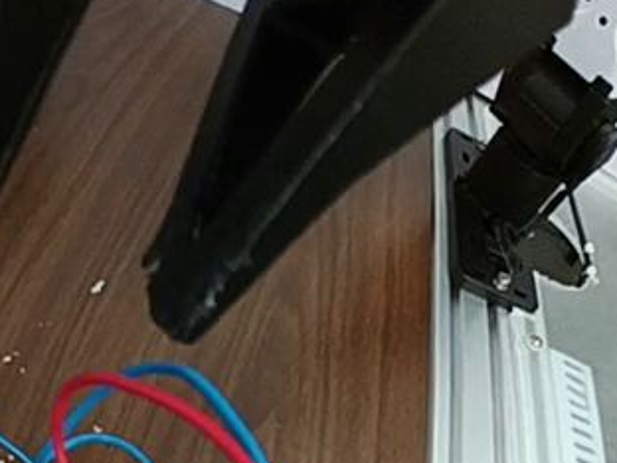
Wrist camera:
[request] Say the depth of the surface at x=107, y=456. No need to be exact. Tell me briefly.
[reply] Roughly 0.25 meters.
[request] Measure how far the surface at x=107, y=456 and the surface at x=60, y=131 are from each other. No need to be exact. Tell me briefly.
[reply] 0.21 meters or so.
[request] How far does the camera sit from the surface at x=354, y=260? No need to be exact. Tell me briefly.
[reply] It's 0.40 meters away.
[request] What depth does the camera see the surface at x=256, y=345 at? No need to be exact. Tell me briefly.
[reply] About 0.32 meters.
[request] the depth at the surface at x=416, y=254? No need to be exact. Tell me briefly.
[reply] Close to 0.44 meters.
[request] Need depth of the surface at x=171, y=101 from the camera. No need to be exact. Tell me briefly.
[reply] Depth: 0.44 meters.
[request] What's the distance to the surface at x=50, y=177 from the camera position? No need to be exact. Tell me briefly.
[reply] Looks like 0.34 meters.
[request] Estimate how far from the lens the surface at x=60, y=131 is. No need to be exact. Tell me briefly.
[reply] The surface at x=60, y=131 sits about 0.37 meters away.
